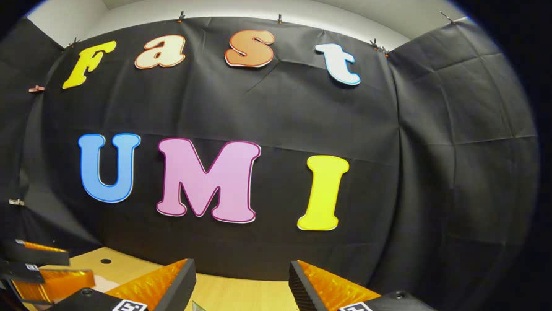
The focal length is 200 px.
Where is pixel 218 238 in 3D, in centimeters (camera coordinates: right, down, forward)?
(-19.9, 34.0, 63.2)

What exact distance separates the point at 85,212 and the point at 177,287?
3.127ft

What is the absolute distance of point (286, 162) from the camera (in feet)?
2.189

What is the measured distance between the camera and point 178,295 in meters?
0.075

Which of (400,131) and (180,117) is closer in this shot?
(180,117)

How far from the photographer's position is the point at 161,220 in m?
0.607

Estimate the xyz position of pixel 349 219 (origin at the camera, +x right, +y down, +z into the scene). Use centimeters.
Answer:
(28.8, 26.3, 68.5)

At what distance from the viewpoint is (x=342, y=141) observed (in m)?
0.705

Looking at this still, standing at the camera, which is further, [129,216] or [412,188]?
[412,188]

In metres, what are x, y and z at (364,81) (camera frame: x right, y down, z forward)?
(0.406, -0.376, 0.766)

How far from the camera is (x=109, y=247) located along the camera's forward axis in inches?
23.95

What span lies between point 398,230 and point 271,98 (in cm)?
80.0

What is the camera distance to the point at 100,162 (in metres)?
0.568

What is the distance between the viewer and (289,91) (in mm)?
703

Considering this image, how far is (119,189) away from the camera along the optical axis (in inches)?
22.77

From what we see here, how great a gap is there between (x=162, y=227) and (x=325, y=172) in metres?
0.650

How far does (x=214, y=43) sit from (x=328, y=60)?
1.610 feet

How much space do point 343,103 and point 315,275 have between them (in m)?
0.740

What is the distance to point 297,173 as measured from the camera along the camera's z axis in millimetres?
670

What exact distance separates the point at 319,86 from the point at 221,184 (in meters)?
0.554
